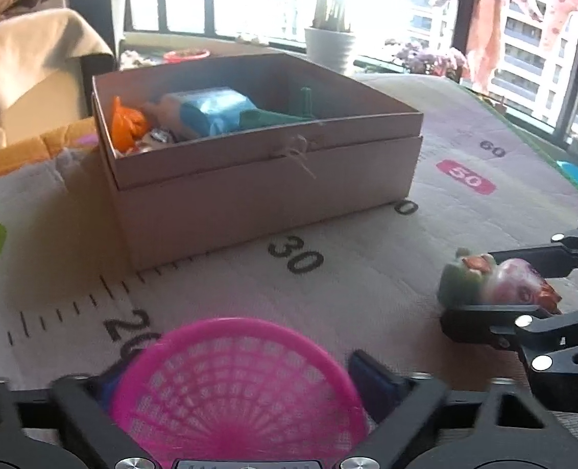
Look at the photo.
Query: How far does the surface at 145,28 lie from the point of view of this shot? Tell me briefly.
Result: 330.5 centimeters.
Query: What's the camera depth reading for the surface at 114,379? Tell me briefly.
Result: About 9.8 centimeters from the camera.
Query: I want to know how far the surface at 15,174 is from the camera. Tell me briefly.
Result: Close to 27.5 centimeters.
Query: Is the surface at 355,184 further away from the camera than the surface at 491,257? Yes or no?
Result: yes
